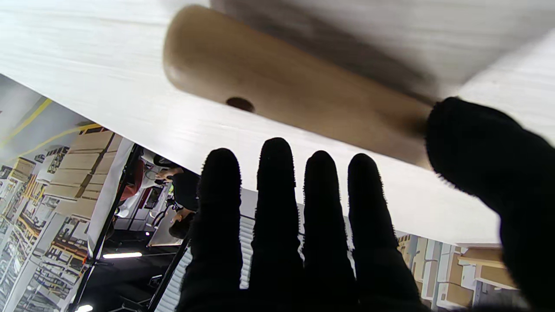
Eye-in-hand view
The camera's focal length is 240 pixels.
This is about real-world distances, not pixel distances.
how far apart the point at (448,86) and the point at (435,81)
0.5 centimetres
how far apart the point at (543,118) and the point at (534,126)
0.6 centimetres
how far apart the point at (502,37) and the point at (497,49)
0.5 centimetres
